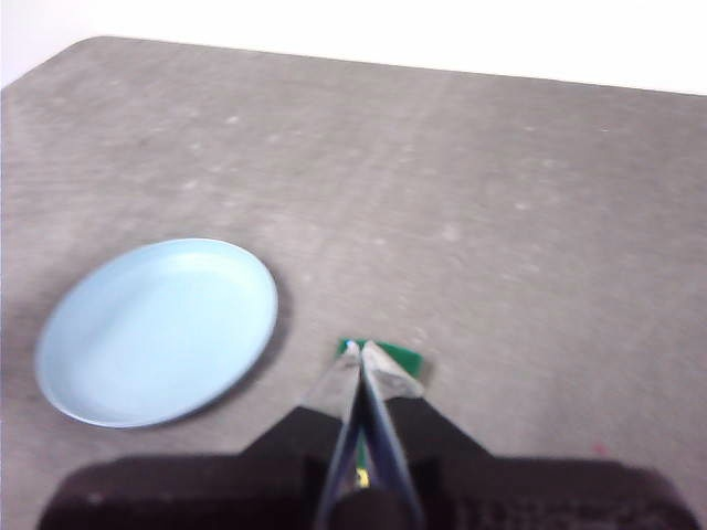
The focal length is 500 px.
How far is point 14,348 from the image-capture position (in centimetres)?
45.7

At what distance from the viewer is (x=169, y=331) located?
451 millimetres

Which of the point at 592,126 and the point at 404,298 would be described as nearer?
the point at 404,298

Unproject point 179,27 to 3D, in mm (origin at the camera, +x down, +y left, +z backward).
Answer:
(-409, 316, -865)

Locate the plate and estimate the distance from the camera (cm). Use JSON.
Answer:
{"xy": [156, 328], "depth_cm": 45.4}

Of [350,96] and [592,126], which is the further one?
[350,96]

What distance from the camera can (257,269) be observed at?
0.468 metres

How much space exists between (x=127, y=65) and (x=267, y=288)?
608 mm

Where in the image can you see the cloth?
(411, 362)

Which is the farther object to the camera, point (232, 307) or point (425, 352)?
point (232, 307)

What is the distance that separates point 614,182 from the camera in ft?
1.801

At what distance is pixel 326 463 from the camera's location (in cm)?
7.6

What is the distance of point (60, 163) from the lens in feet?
2.147

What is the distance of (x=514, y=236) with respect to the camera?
506mm

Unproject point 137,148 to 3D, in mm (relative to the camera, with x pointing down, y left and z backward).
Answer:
(-153, 299, -666)

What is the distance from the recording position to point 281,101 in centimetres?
72.4

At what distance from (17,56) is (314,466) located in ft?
3.649

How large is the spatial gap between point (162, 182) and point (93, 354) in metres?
0.248

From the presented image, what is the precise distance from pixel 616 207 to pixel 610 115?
0.179 m
